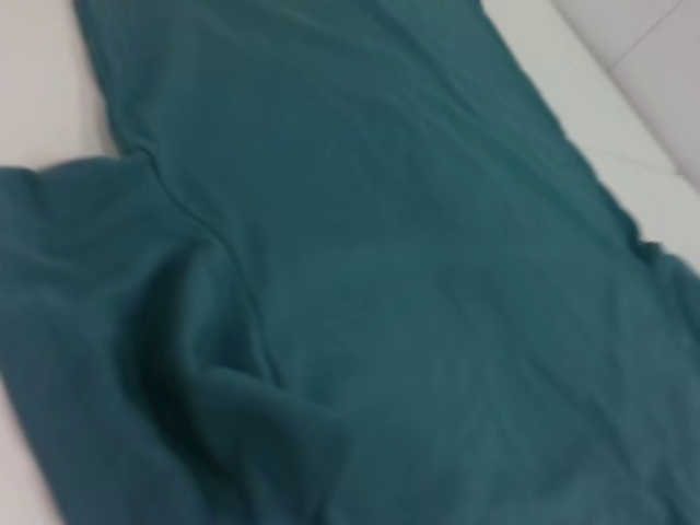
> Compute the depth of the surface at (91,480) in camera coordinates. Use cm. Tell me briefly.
About 21.9 centimeters.
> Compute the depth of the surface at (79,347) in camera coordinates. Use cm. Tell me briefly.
About 24.3 centimeters.
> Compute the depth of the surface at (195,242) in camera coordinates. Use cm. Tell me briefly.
About 30.3 centimeters.
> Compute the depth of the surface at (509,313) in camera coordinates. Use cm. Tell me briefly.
About 42.7 centimeters.
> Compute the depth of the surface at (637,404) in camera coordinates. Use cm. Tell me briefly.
About 44.7 centimeters.
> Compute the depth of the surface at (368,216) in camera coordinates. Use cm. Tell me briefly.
About 40.0 centimeters.
